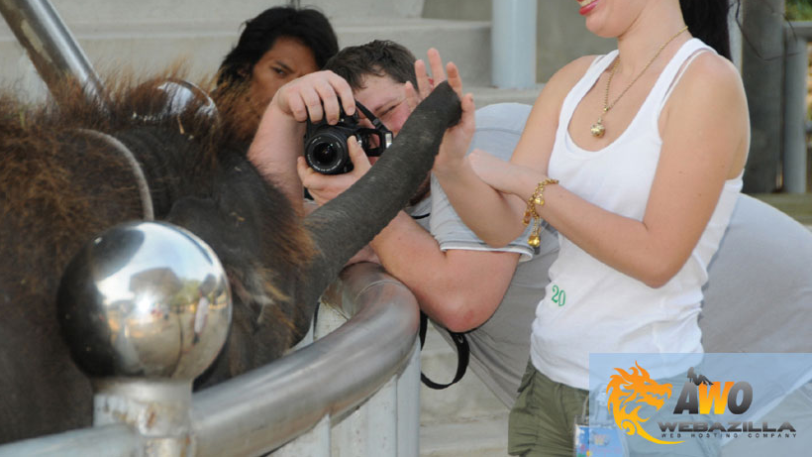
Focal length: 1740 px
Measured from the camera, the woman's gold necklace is 2.20 m away.
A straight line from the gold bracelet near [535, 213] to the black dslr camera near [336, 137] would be 0.27 m long.
